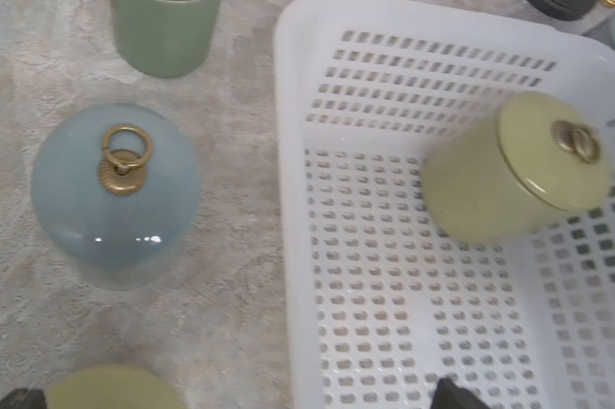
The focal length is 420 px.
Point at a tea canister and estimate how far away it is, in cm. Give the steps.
Pixel: (523, 171)
Edges: (492, 115), (534, 229)
Apparent size = sqrt((534 - 492)^2 + (229 - 115)^2) = 121 px
True size ≈ 7.1 cm
Distance = focal length * true size / apparent size = 420 * 7.1 / 121 = 24.6 cm
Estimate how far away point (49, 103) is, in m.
0.29
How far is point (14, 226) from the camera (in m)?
0.26
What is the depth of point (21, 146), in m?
0.28
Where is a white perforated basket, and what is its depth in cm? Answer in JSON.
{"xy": [581, 322], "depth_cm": 29.0}
